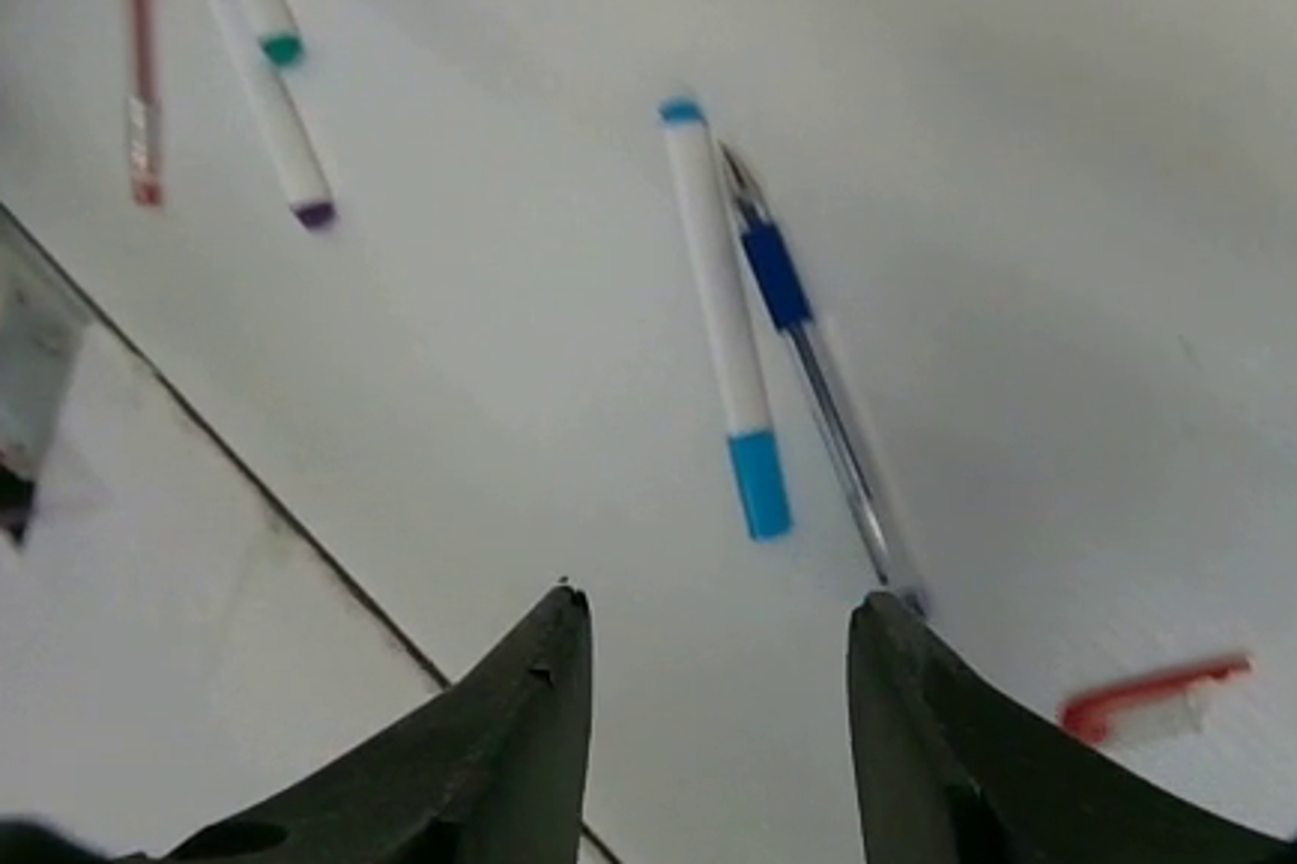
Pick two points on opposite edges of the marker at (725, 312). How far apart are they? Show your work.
Actual size: about 12.3 cm
Edges: (681, 101), (772, 537)
Apparent size = sqrt((772 - 681)^2 + (537 - 101)^2) = 445 px
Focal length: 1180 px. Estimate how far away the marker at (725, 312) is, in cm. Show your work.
Distance from the camera = focal length * actual size / apparent size = 1180 * 12.3 / 445 = 32.6 cm
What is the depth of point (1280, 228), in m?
0.26
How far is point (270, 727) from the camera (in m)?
0.45
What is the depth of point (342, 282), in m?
0.40
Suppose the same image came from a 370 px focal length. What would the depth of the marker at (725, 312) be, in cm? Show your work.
Distance from the camera = focal length * actual size / apparent size = 370 * 12.3 / 445 = 10.2 cm
